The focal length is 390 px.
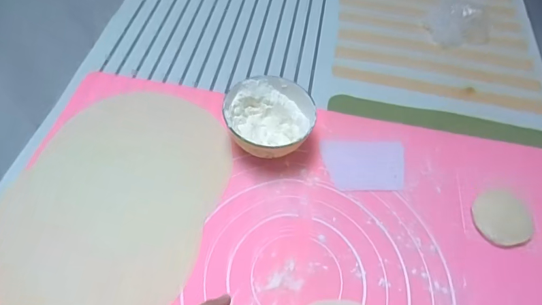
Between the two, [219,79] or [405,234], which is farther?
[219,79]

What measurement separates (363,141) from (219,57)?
270 millimetres

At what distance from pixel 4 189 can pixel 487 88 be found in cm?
69.9

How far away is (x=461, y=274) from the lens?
1.453 ft

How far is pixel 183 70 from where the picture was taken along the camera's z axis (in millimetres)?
610

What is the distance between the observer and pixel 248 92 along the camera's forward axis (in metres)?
0.518

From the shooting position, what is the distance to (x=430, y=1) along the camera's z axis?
0.741 m

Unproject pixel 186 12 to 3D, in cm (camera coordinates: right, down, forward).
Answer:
(-15.0, -25.0, 69.0)

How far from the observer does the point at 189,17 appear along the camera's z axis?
683 millimetres

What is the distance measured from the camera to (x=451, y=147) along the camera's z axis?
1.745 ft

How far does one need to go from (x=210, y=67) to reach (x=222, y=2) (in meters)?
0.168

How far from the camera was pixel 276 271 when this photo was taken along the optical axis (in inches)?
16.99

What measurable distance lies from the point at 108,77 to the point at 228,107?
22.1 centimetres

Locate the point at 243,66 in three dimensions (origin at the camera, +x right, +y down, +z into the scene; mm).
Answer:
(-45, -139, 624)

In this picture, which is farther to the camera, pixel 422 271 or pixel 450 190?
pixel 450 190

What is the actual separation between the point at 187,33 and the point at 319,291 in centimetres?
46.9

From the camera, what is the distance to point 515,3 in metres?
0.737

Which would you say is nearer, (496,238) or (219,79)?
(496,238)

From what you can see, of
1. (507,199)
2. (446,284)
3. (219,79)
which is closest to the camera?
(446,284)

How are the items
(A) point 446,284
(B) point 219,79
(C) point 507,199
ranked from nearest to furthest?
1. (A) point 446,284
2. (C) point 507,199
3. (B) point 219,79

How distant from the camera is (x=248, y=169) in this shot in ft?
1.664

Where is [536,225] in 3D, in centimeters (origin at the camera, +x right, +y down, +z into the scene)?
(32.9, 9.1, 47.8)

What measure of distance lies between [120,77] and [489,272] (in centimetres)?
56.4
